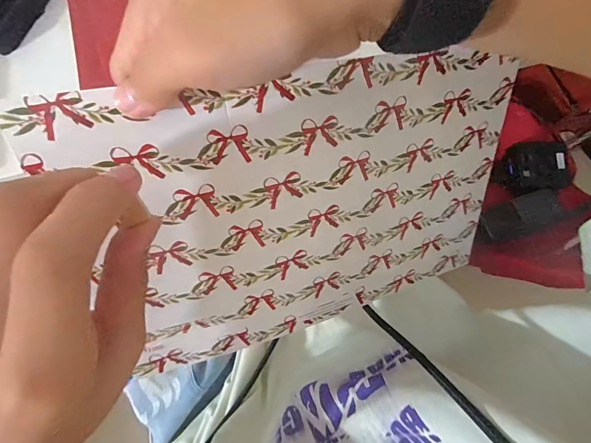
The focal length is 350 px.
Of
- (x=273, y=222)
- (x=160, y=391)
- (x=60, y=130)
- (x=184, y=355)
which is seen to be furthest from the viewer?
(x=160, y=391)

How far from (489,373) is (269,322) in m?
0.153

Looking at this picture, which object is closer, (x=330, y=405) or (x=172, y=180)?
(x=172, y=180)

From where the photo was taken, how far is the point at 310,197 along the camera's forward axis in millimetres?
191

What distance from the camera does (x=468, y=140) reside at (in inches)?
8.37

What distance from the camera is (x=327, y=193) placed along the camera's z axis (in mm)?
194

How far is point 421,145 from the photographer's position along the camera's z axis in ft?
0.656

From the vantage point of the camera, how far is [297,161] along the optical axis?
0.579 feet

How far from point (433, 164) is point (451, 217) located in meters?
0.055

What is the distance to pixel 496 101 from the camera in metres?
0.203

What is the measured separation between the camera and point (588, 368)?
0.177 m

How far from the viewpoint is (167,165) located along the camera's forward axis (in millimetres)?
161

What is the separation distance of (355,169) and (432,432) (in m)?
0.151

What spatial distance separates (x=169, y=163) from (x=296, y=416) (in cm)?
20.5

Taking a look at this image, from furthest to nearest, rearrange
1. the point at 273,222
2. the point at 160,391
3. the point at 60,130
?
1. the point at 160,391
2. the point at 273,222
3. the point at 60,130

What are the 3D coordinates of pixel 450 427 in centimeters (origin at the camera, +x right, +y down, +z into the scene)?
(8.2, 10.9, 18.3)

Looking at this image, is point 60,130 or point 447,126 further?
point 447,126

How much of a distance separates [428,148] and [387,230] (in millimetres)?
59

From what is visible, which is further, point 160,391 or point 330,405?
point 160,391

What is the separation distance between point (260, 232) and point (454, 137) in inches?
5.22

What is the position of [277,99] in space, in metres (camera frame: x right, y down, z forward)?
(-0.008, -0.056, 0.156)

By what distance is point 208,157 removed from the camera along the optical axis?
16.3 cm

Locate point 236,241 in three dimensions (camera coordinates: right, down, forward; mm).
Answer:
(-32, 10, 192)
